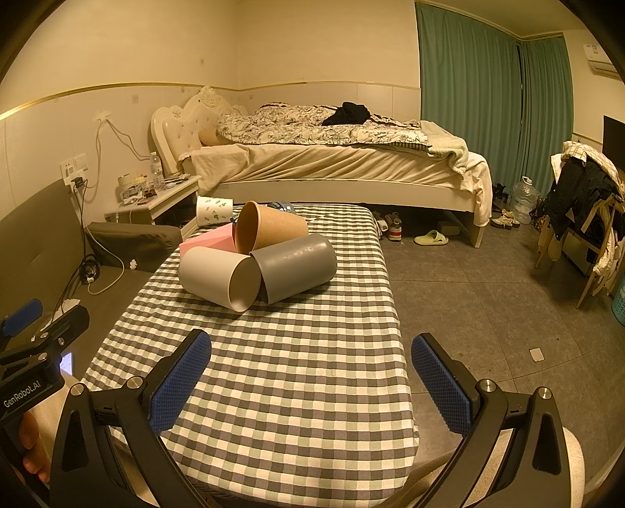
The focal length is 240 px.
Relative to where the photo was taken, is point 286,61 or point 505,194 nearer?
point 286,61

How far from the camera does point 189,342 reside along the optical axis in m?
0.089

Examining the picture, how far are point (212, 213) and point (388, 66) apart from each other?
275.4cm

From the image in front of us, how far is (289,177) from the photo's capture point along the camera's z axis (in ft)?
4.248

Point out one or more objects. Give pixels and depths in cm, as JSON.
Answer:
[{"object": "brown cup", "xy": [270, 231], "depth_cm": 32.2}]

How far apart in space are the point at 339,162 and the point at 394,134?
0.353 metres

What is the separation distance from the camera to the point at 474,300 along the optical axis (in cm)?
97.4

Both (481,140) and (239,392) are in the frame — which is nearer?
(239,392)

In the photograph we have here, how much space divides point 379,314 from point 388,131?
123.3 cm

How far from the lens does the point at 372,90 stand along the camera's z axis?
2125 mm

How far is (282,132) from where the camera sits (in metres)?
1.367

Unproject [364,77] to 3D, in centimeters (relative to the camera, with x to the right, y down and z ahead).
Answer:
(57.7, -205.1, 205.0)

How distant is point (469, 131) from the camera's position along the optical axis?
2183mm

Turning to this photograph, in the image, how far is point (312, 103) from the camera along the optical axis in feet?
7.533

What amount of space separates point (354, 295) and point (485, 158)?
3.260m

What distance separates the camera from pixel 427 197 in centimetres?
123.3

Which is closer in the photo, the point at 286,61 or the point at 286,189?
the point at 286,189

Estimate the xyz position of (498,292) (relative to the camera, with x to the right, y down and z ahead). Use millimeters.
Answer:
(1002, 162, 1004)
